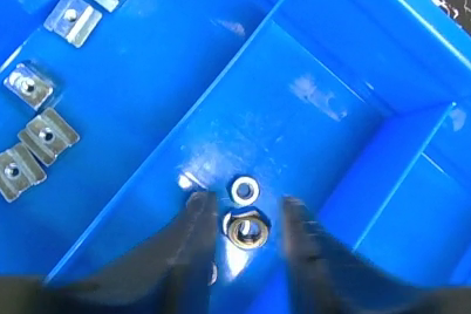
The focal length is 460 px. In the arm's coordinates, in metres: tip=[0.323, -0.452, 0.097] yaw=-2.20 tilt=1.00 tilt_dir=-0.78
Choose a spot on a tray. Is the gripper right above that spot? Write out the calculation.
Tray: pixel (370, 11)
Where the gripper would land: (215, 206)
Error right in the image ≈ 0.048 m
Error up in the image ≈ 0.076 m
Image right, in the arm's axes = (cos(yaw), sin(yaw)) = (cos(-2.20), sin(-2.20)) = (-0.589, -0.808)
Image up, in the arm's axes = (-sin(yaw), cos(yaw)) = (0.808, -0.589)
Move = error right × image right + error up × image up = 0.048 × (-0.589, -0.808) + 0.076 × (0.808, -0.589) = (0.033, -0.084) m
New position = tip + move = (0.323, -0.452) + (0.033, -0.084) = (0.356, -0.536) m
Length of the move = √(0.033² + (-0.084)²) = 0.090 m
Lined up (within 0.02 m)? 0.090 ≥ 0.02, so no
